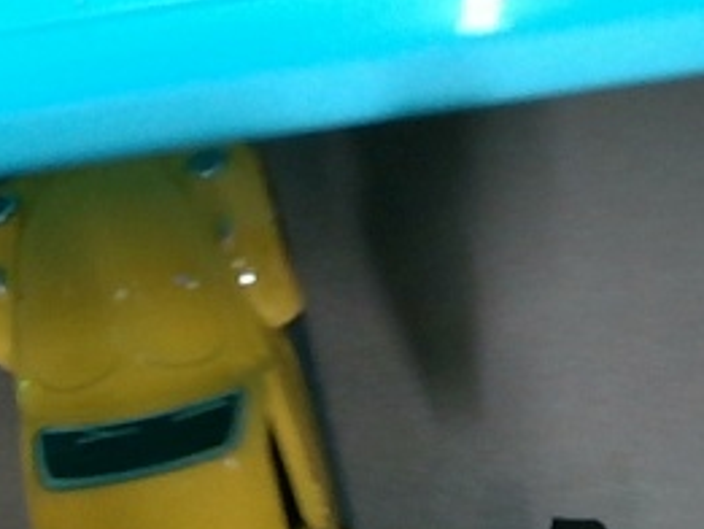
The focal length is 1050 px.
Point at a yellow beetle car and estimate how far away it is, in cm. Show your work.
Position in the image: (133, 292)
Edges: (31, 513), (323, 434)
Span in the image = √((323 − 31)² + (513 − 434)²) = 302 px
Physical span ≈ 4.3 cm
Depth = focal length × physical span ÷ span in the image = 1050 × 4.3 ÷ 302 = 15.0 cm
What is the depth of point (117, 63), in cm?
15.5
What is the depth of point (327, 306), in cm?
17.3
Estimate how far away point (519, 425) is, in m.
0.177
